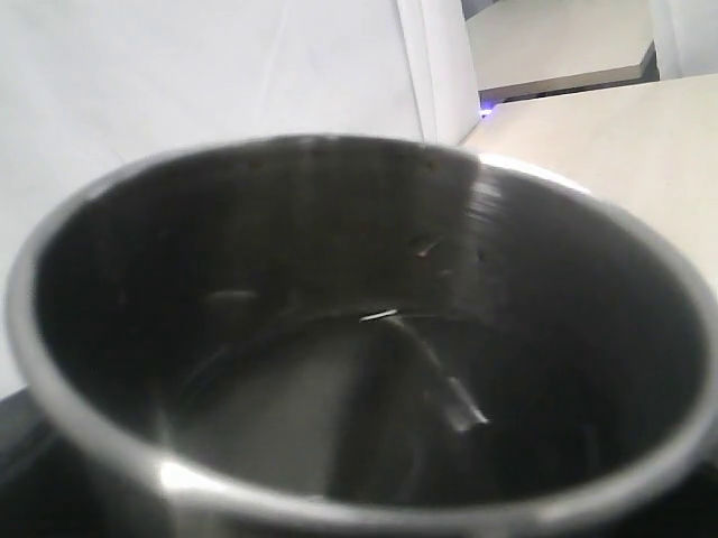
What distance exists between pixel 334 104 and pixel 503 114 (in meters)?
0.37

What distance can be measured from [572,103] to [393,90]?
0.972 ft

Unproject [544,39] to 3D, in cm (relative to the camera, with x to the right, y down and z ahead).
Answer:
(43.5, -47.4, 129.1)

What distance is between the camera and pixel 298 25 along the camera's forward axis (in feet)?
1.90

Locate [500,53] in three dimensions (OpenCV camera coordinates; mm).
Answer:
(340, -451, 1313)

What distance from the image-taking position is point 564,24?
1.36m

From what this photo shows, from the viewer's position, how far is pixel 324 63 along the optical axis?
61.3 cm

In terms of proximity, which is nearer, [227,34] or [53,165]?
[53,165]

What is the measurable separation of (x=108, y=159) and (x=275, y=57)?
0.699 ft

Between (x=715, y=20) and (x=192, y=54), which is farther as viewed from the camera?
(x=715, y=20)

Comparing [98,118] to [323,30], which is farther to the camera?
[323,30]

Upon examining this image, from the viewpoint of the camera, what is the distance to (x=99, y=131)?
0.41m

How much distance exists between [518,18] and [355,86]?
114.3 centimetres

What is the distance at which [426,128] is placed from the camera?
78.1cm

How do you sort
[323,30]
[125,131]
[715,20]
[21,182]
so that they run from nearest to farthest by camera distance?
[21,182] < [125,131] < [323,30] < [715,20]

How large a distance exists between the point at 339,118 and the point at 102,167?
29.3 centimetres

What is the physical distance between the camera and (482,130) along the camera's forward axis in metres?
0.86

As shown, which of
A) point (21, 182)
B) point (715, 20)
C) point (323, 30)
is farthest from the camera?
point (715, 20)

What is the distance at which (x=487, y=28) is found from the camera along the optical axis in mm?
1618

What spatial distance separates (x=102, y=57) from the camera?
41.4 centimetres

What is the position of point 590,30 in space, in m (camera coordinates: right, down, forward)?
(0.510, -0.465, 1.216)

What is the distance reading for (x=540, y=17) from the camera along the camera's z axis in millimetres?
1517

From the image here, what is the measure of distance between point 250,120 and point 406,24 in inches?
12.14
